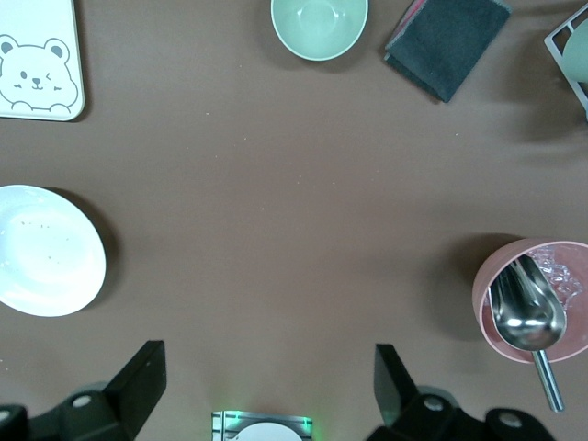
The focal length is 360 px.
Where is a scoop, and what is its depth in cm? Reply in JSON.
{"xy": [525, 322], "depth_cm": 54.1}
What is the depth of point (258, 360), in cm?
65.5
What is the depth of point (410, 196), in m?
0.560
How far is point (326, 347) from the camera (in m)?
0.644
